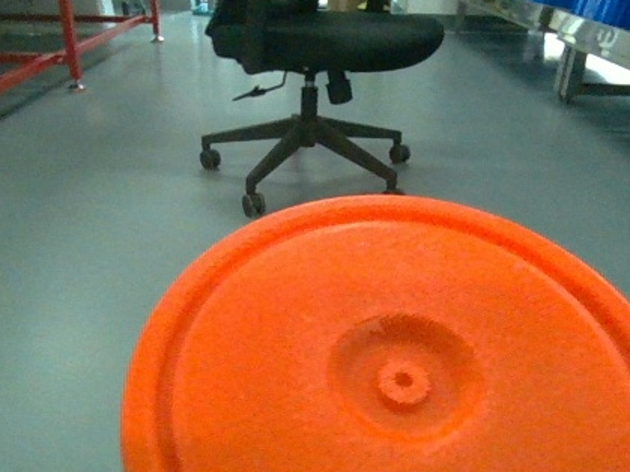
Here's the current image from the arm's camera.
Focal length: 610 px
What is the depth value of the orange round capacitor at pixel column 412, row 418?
approximately 2.5 inches

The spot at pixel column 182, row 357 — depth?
approximately 2.4 inches

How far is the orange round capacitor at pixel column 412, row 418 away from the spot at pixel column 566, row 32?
approximately 103.0 inches

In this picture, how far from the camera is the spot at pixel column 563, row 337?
approximately 2.5 inches

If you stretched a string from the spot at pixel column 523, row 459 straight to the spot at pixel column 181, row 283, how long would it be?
approximately 1.6 inches

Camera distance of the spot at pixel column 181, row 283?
approximately 2.6 inches

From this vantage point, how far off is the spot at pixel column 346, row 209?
approximately 2.7 inches

